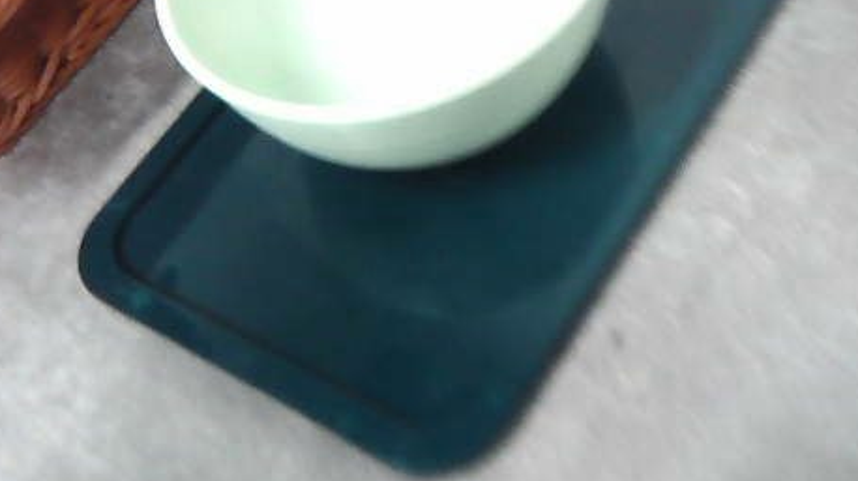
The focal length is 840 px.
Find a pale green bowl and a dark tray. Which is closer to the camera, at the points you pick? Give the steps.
Pale green bowl: at (379, 42), depth ≈ 29.0 cm
Dark tray: at (403, 304), depth ≈ 25.8 cm
Comparison: 25.8 < 29.0
Answer: dark tray
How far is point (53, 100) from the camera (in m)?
0.315
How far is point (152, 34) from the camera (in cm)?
32.3
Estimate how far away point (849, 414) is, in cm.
23.0
